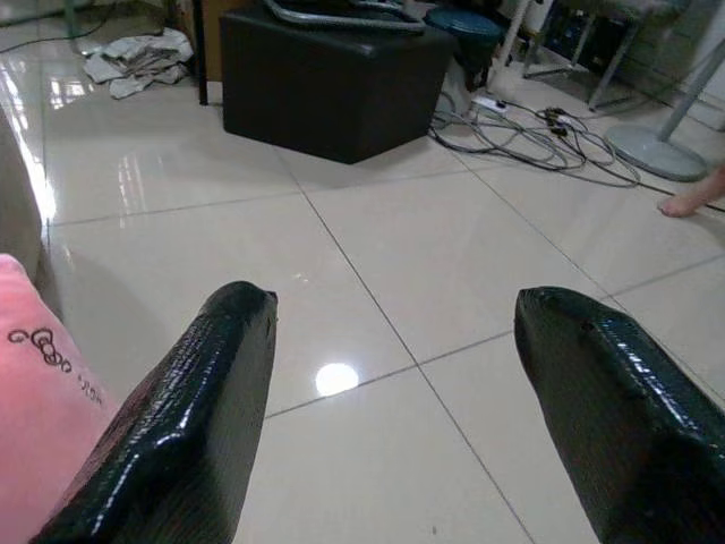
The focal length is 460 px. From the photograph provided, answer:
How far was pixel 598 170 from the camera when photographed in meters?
1.456

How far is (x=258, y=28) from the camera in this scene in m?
1.056

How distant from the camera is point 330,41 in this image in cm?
103.9

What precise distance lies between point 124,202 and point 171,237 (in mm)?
158

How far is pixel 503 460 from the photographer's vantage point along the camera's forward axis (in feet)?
2.325

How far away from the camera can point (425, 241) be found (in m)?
1.046

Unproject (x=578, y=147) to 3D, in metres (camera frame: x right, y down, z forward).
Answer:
(0.734, -0.409, 1.554)

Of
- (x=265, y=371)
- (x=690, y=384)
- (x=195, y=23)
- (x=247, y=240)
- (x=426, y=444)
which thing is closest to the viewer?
(x=690, y=384)

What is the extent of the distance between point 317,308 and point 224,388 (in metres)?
0.801

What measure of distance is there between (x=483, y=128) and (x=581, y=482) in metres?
1.585

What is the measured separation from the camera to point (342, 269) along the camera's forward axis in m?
0.942

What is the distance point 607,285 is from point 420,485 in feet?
2.188

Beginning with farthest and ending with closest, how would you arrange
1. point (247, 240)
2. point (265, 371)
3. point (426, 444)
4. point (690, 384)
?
point (247, 240) > point (426, 444) > point (265, 371) > point (690, 384)

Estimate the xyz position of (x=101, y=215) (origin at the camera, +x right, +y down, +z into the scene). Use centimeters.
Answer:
(-53.4, -10.8, 93.9)

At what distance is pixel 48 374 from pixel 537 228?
106.9 cm

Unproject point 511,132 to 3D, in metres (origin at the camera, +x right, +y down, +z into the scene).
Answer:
(0.507, -0.463, 1.557)

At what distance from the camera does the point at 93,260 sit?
2.805ft

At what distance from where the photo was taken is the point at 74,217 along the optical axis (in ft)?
3.033

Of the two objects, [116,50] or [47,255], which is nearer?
[47,255]

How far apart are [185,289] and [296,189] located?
0.392 meters

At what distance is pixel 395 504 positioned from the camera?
0.632 metres

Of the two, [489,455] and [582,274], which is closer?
[489,455]

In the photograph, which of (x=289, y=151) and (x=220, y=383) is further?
(x=289, y=151)
